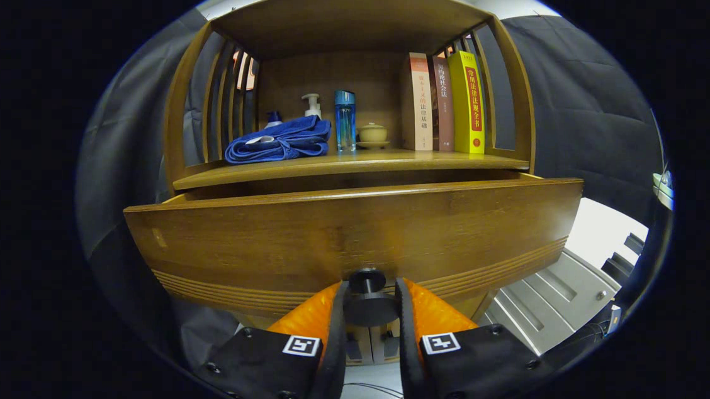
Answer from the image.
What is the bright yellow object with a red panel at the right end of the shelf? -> A thick book
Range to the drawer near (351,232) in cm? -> The drawer near (351,232) sits about 13.8cm away.
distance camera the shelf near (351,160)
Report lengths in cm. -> Maybe 23.9cm.
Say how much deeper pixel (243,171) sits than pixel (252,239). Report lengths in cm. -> by 8.8cm
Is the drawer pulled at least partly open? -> Yes, it's partly open.
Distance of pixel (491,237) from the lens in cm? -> Approximately 14.8cm.
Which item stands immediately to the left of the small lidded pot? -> A blue bottle stands next to the pot on its left.
